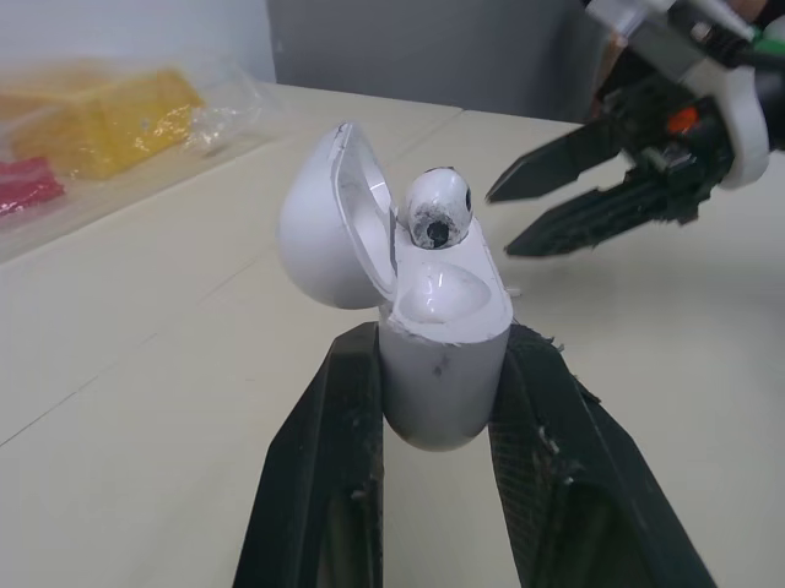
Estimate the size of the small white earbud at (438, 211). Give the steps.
True size ≈ 1.4 cm
Edge pixels: (438, 168), (438, 249)
Size in the image = 249 − 168 = 81 px
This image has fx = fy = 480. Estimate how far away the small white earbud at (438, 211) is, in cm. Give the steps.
Depth = focal length × true size / size in the image = 480 × 1.4 / 81 = 8.3 cm
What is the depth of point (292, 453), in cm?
6.2
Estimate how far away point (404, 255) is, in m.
0.081
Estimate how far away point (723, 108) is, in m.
0.187
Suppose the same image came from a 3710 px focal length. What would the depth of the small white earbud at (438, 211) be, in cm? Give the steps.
Depth = focal length × true size / size in the image = 3710 × 1.4 / 81 = 64.1 cm
